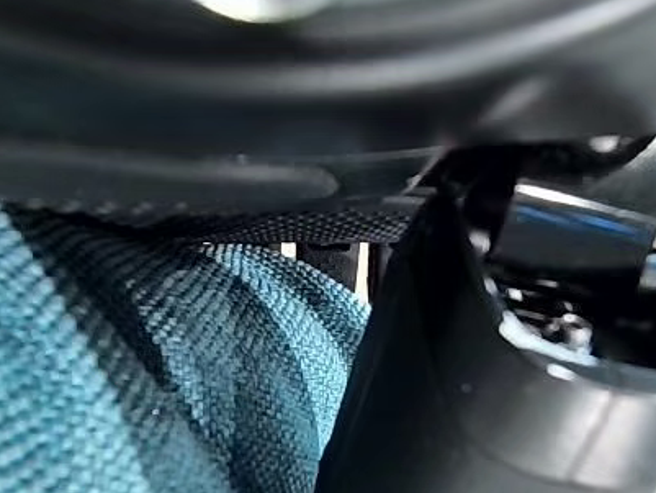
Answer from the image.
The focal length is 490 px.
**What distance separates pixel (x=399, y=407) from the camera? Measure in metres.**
0.072 metres.

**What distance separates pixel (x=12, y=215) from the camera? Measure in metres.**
0.067 metres.

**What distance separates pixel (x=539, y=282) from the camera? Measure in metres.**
0.071 metres.

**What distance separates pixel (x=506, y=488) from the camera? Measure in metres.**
0.064 metres.

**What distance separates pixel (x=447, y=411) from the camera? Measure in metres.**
0.066 metres.

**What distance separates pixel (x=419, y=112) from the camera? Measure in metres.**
0.053 metres.

